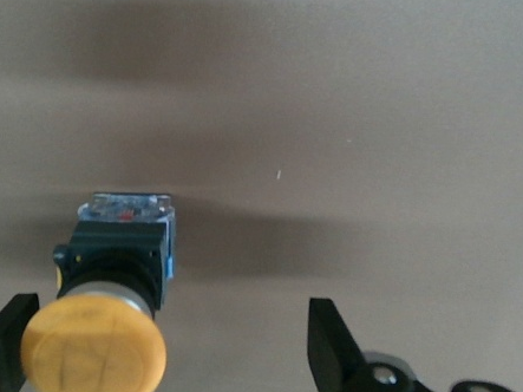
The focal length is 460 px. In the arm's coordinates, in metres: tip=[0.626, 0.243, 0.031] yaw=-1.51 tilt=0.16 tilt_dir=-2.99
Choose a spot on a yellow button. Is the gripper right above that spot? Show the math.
Yellow button: pixel (96, 358)
Spot straight below the gripper: (181, 257)
Gap right in the picture ≈ -0.020 m
Gap up in the picture ≈ 0.017 m (measured parallel to the ground, though from here the point appears below the landing spot)
Picture right, in the arm's axes = (cos(yaw), sin(yaw)) = (cos(-1.51), sin(-1.51)) = (0.061, -0.998)
Picture up, in the arm's axes = (-sin(yaw), cos(yaw)) = (0.998, 0.061)
Move = gap right * picture right + gap up * picture up = -0.020 * (0.061, -0.998) + 0.017 * (0.998, 0.061) = (0.016, 0.021) m
Target = tip + move = (0.626, 0.243) + (0.016, 0.021) = (0.642, 0.264) m
Length of the move = sqrt(0.016^2 + 0.021^2) = 0.026 m
Lined up (within 0.02 m)? 0.026 >= 0.02, so no
